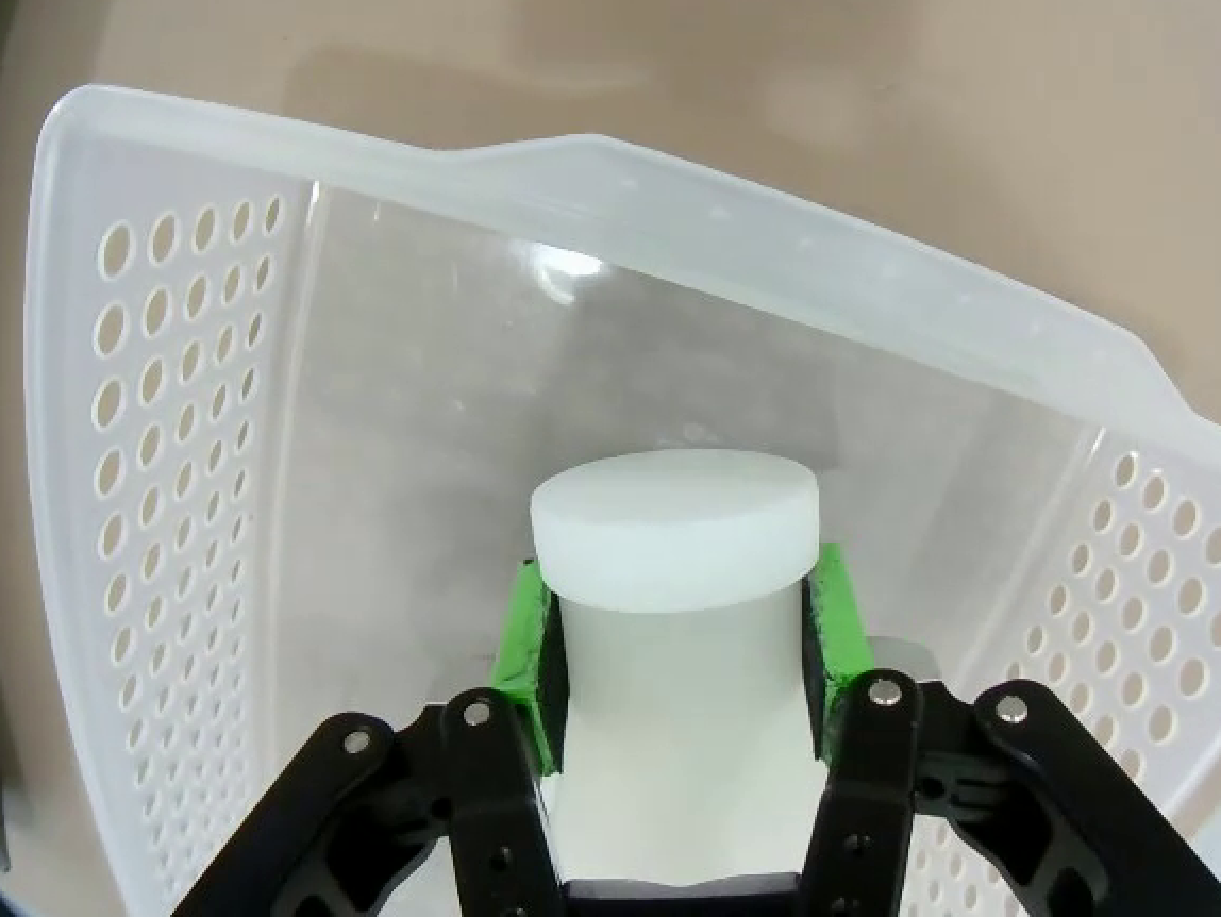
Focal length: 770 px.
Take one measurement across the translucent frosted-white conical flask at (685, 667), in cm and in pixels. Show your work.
True span ≈ 4.0 cm
Edges: (570, 670), (797, 665)
Apparent span = √((797 - 570)² + (670 - 665)²) = 227 px
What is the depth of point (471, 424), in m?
0.16
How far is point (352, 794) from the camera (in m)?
0.09
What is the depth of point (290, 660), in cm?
18.2
